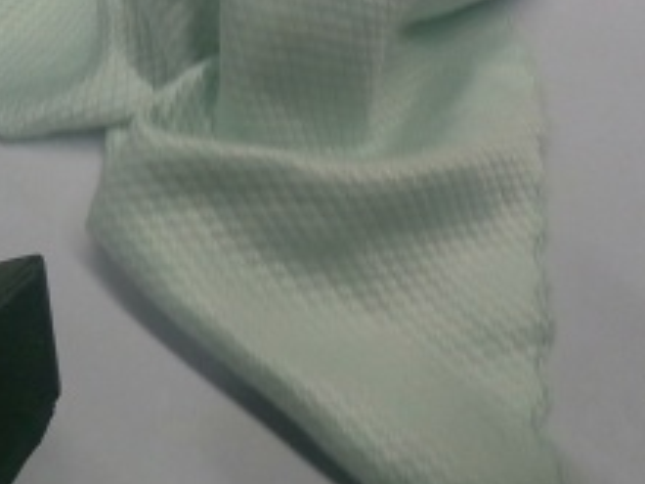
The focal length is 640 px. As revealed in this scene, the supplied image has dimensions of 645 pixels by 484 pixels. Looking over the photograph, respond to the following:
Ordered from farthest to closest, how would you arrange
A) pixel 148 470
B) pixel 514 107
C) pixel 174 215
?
pixel 514 107, pixel 174 215, pixel 148 470

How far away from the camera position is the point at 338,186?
14.7 centimetres

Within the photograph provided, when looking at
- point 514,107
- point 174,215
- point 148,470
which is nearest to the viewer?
point 148,470

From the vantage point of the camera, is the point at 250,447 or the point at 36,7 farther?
the point at 36,7

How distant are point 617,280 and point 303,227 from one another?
0.07 m

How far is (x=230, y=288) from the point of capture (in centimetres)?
14.0

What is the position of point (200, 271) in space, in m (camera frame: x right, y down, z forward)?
(-0.027, 0.007, 0.141)

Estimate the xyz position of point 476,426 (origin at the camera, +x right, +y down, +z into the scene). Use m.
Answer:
(0.030, 0.037, 0.127)

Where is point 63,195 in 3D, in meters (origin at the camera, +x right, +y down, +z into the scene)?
(-0.063, -0.011, 0.151)

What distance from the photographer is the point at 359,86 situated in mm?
155

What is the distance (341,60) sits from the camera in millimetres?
150

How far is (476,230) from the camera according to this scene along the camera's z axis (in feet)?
0.50

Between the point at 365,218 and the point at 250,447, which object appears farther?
the point at 365,218

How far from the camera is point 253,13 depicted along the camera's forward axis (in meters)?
0.14

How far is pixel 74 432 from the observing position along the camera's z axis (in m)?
0.12

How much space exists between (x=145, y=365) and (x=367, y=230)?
2.29 inches

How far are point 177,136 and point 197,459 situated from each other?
0.218ft

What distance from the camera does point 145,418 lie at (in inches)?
4.93

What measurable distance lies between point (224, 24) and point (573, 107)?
0.313ft

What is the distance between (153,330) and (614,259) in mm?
106

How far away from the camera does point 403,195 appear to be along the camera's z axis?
0.15 m

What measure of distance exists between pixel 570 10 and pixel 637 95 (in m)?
0.04

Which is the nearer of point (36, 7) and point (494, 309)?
point (494, 309)
